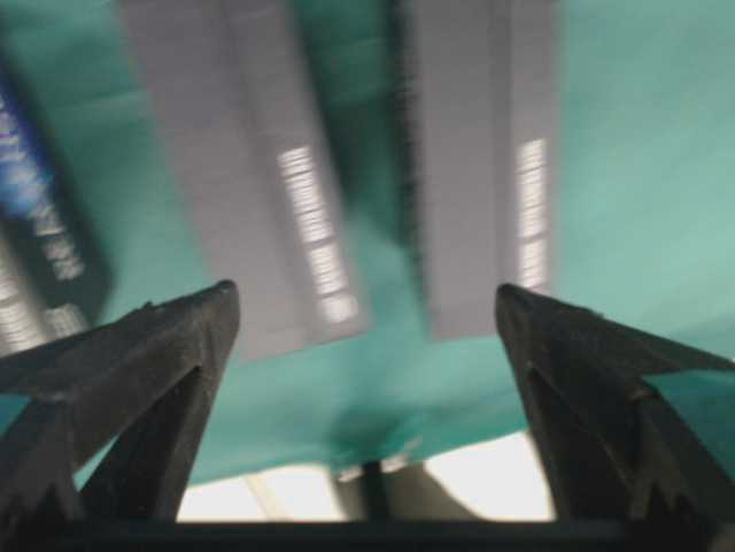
Input: Report the depth value at the point at (348, 395). (Unit: m) No need to be exact. Leave out the unit.
Output: 0.41
Input: How far is the point at (217, 313) from me, looking through this camera? (Unit: m) No need to be exact. Leave out the unit.
Output: 0.17
Input: How far away from the viewer does the point at (138, 373) sit? (Unit: m) No need to be exact. Leave out the unit.
Output: 0.13
Input: What's the spatial distance between the point at (699, 298) and the point at (614, 307)? (Unit: m) No need to be exact. Leave out the unit.
Output: 0.05
Input: What depth would a depth sensor at the camera report for the point at (79, 454)? (Unit: m) No need to be exact. Leave out the unit.
Output: 0.11
Input: Please report the distance between the lens and the point at (614, 307). (Unit: m) No need to be exact. Leave out the unit.
Output: 0.41
Input: Tell me which of the point at (149, 508) and the point at (699, 298) sits nearer to the lens.
Output: point at (149, 508)
